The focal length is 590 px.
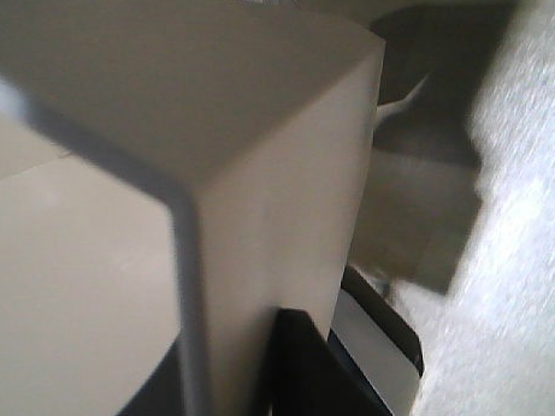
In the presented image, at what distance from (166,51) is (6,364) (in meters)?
0.221

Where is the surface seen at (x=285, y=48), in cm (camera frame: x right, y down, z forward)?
(0.2, -4.5, 16.9)

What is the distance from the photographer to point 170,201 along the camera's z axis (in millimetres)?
76

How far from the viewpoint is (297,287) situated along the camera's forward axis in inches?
6.24

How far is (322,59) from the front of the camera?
0.169 meters

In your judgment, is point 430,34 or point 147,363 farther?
point 430,34

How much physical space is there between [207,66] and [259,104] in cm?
2.1

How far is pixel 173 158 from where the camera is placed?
81 millimetres

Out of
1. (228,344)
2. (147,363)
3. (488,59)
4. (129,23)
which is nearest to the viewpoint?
(228,344)

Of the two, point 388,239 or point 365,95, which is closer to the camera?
point 365,95

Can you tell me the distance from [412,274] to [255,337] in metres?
0.691

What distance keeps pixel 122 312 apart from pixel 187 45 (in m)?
0.229

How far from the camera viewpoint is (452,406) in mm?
784

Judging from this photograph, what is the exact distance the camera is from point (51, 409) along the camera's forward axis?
0.275 metres

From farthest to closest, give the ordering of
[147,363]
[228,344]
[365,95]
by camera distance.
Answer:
[147,363], [365,95], [228,344]

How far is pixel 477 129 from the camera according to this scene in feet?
2.323

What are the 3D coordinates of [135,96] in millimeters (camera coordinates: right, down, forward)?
(-23, -18, 98)

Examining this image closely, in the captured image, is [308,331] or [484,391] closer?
[308,331]

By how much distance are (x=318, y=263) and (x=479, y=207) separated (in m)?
0.571

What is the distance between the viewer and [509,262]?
2.319 feet

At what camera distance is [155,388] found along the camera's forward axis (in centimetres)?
8.6

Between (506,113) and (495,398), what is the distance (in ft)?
1.135

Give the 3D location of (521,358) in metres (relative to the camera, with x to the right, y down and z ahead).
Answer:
(0.287, 0.179, 0.727)
